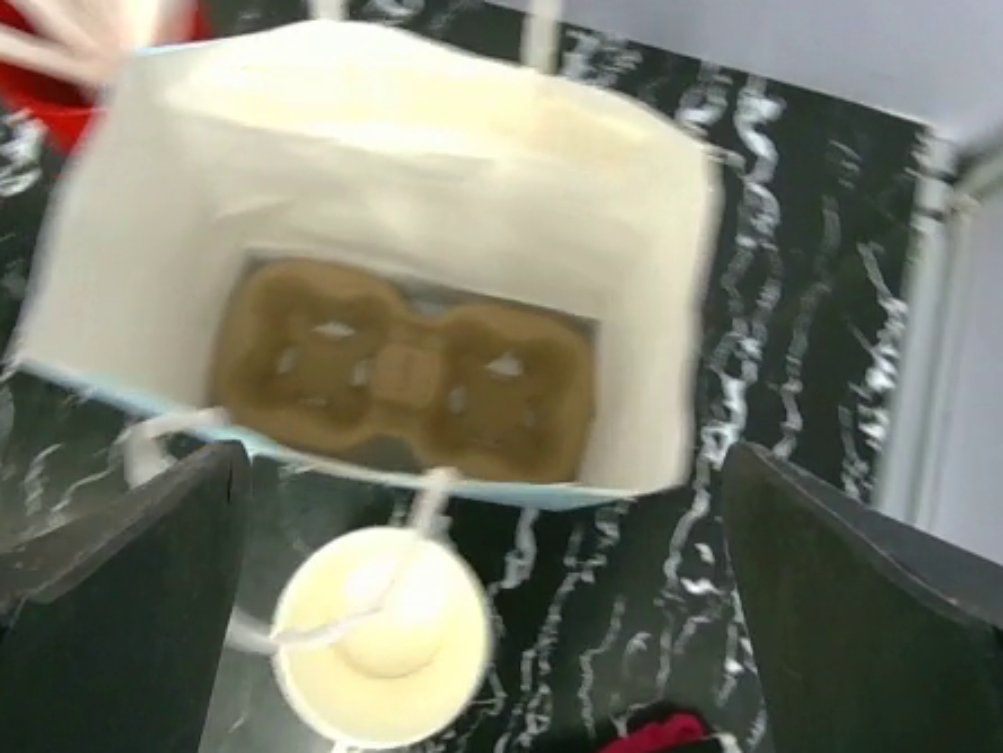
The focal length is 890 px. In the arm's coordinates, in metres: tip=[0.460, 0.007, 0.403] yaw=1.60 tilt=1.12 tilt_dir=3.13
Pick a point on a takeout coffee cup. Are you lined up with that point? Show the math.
Takeout coffee cup: pixel (397, 679)
Spot straight below the gripper: (439, 536)
Gap right in the picture ≈ -0.021 m
Gap up in the picture ≈ -0.072 m
Picture right, in the arm's axes = (cos(yaw), sin(yaw)) = (cos(1.60), sin(1.60)) = (-0.029, 1.000)
Picture up, in the arm's axes = (-sin(yaw), cos(yaw)) = (-1.000, -0.029)
Move = gap right × picture right + gap up × picture up = -0.021 × (-0.029, 1.000) + (-0.072) × (-1.000, -0.029) = (0.073, -0.019) m
Goal = tip + move = (0.460, 0.007) + (0.073, -0.019) = (0.533, -0.012) m
Length of the move = √(0.073² + (-0.019)²) = 0.075 m
Lined up (within 0.02 m)? 0.075 ≥ 0.02, so no
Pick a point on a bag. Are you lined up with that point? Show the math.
Bag: pixel (391, 154)
Spot straight below the gripper: (439, 536)
Gap right in the picture ≈ -0.026 m
Gap up in the picture ≈ 0.150 m
Picture right, in the arm's axes = (cos(yaw), sin(yaw)) = (cos(1.60), sin(1.60)) = (-0.029, 1.000)
Picture up, in the arm's axes = (-sin(yaw), cos(yaw)) = (-1.000, -0.029)
Move = gap right × picture right + gap up × picture up = -0.026 × (-0.029, 1.000) + 0.150 × (-1.000, -0.029) = (-0.149, -0.030) m
Goal = tip + move = (0.460, 0.007) + (-0.149, -0.030) = (0.311, -0.023) m
Length of the move = √((-0.149)² + (-0.030)²) = 0.152 m
Lined up (within 0.02 m)? 0.152 ≥ 0.02, so no
